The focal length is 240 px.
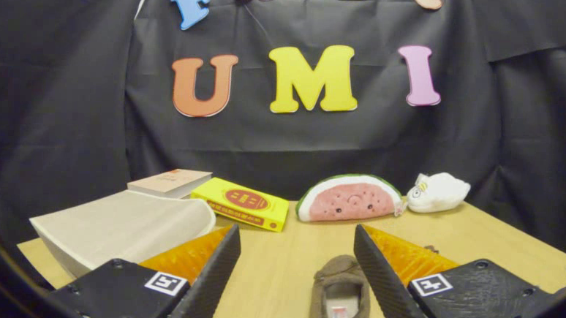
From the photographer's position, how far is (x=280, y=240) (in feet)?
1.78

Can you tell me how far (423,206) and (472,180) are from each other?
0.51m

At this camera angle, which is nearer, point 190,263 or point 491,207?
point 190,263

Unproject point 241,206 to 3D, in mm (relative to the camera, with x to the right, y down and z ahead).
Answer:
(-109, 145, 603)

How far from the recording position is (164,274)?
8.4 centimetres

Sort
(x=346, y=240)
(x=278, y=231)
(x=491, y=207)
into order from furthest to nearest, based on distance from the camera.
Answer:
(x=491, y=207) → (x=278, y=231) → (x=346, y=240)

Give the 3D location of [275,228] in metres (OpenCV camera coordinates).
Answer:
(-0.023, 0.208, 0.588)

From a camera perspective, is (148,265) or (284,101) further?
(284,101)

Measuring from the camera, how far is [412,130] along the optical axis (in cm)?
86.6

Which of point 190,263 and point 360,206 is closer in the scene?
point 190,263

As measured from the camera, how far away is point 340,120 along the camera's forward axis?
0.90m

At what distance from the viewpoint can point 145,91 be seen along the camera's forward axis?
3.152 ft

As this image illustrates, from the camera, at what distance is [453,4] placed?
0.68 metres

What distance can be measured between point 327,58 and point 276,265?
865mm

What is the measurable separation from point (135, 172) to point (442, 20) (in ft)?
5.68

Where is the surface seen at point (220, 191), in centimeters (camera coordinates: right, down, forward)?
(-17.9, 11.0, 65.5)

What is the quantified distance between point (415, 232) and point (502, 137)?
2.583 ft

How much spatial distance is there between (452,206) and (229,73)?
3.312 ft

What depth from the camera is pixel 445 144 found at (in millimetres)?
845

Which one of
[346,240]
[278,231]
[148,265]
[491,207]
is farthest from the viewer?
[491,207]

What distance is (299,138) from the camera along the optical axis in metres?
0.93

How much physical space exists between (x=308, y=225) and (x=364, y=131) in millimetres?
498

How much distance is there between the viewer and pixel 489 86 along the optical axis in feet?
2.36
